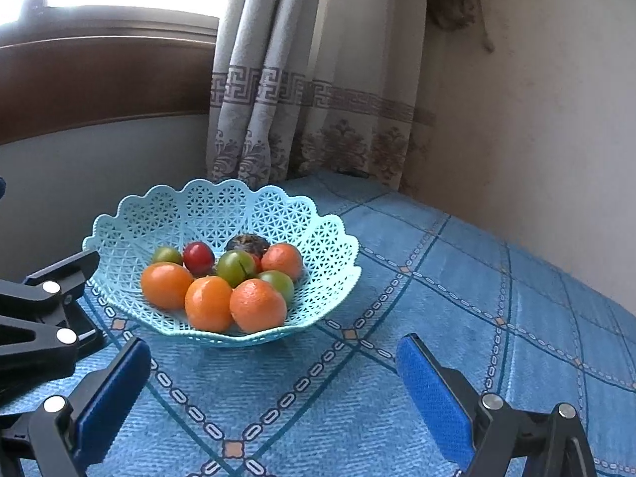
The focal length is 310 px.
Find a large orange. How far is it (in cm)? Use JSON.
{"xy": [257, 307], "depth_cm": 19.0}
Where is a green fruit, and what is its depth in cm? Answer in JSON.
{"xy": [235, 267], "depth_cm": 22.8}
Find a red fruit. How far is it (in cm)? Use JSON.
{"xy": [196, 256], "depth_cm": 26.3}
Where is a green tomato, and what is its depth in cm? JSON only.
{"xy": [166, 253], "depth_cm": 25.6}
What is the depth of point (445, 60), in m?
0.878
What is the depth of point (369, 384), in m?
0.193
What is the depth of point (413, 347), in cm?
9.6
